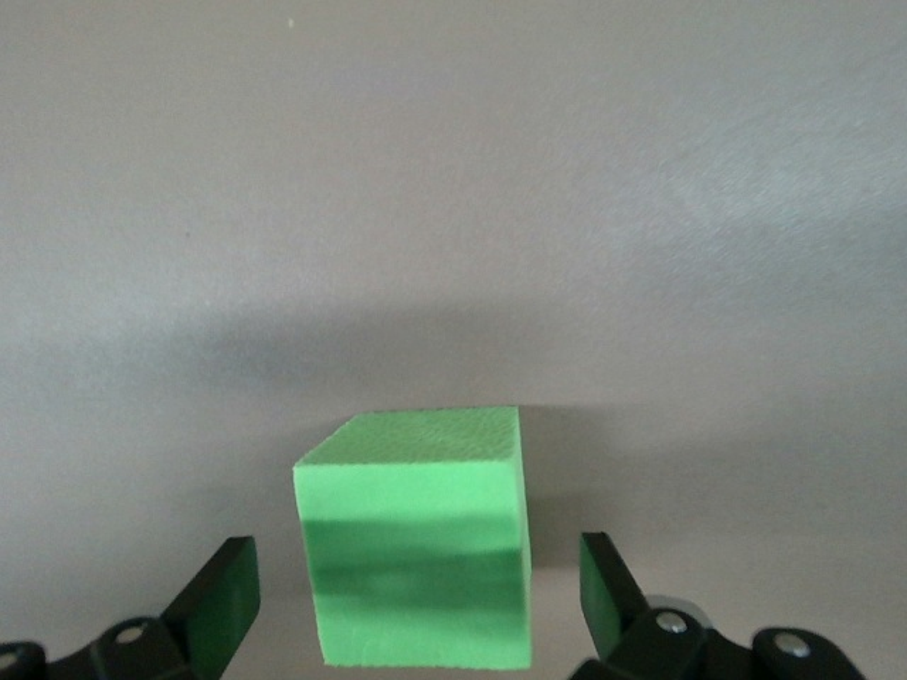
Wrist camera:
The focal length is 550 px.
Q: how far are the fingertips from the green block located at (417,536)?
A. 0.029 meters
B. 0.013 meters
A
